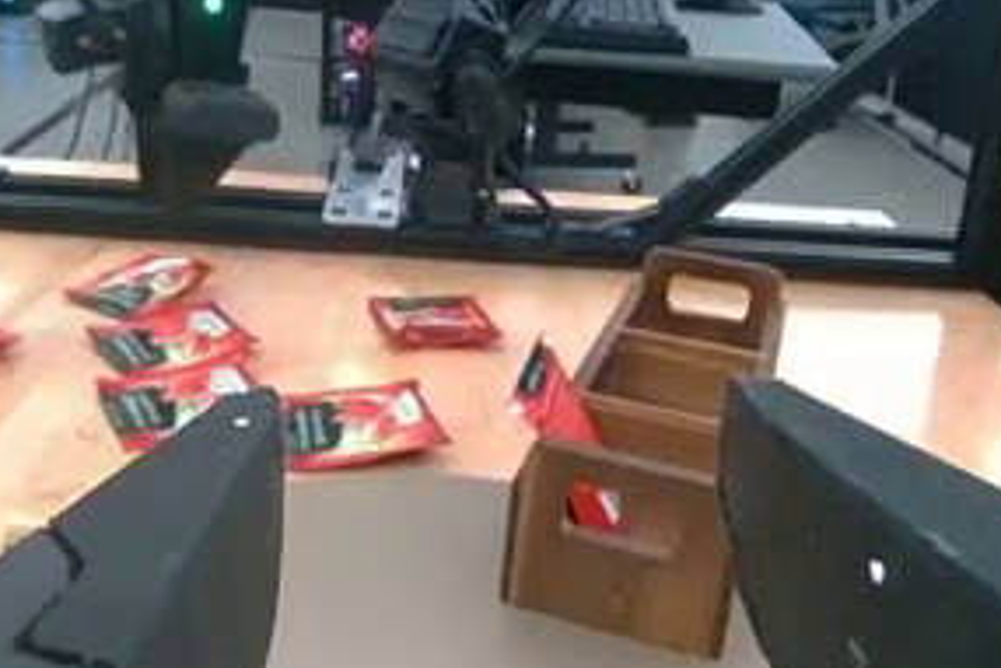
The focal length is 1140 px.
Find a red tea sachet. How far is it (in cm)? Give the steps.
Position in the image: (421, 320)
Endpoints: (376, 324), (488, 319)
Span in pixels = √((488 − 376)² + (324 − 319)²) = 112 px
Physical span ≈ 6.4 cm
Distance = focal length × physical span / span in pixels = 1140 × 6.4 / 112 = 65.1 cm
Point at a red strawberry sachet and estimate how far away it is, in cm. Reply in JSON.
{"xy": [155, 278], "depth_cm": 68.9}
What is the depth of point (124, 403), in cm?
53.8
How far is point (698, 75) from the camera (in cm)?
116.9
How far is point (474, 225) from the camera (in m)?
0.772
